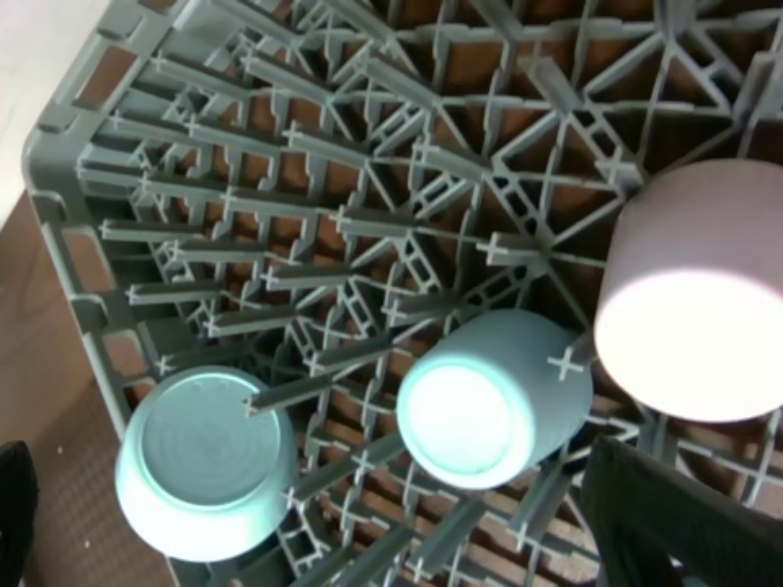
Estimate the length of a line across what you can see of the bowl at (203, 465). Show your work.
Actual size ~ 10.5 cm
Edges: (116, 465), (296, 465)
Apparent size = 296 - 116 = 180 px
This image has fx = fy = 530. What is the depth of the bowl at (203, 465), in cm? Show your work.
Depth = focal length * actual size / apparent size = 530 * 10.5 / 180 = 30.9 cm
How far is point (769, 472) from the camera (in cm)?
23.0
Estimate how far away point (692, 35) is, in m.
0.24
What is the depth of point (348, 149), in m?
0.31
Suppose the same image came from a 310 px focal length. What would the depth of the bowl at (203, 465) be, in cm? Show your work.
Depth = focal length * actual size / apparent size = 310 * 10.5 / 180 = 18.1 cm
